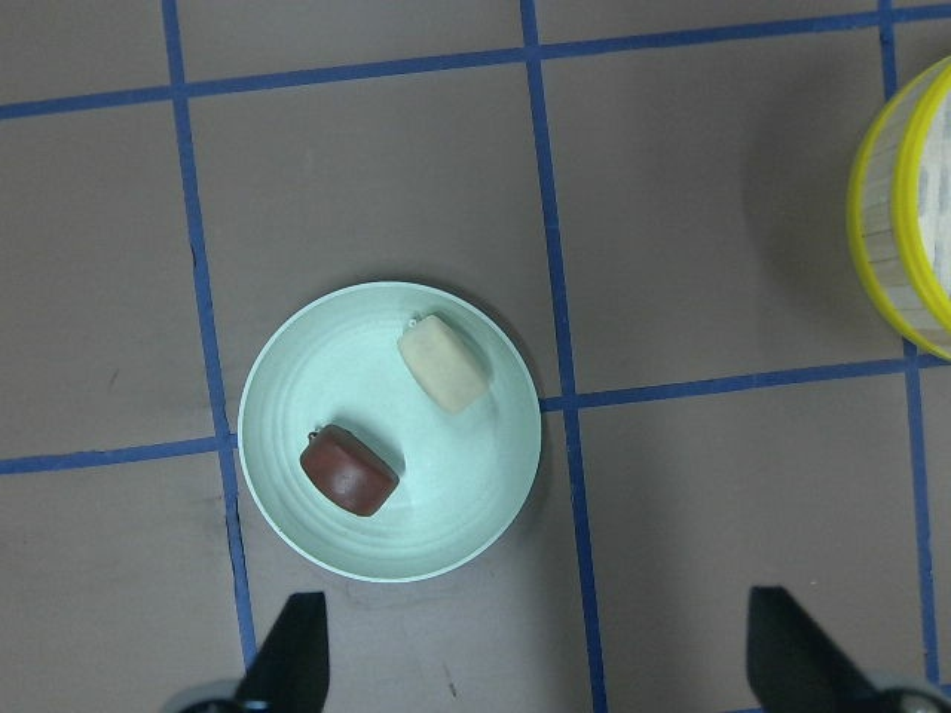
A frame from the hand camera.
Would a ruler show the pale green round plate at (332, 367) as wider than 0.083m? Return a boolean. True
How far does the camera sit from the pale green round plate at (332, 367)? The depth is 478mm.
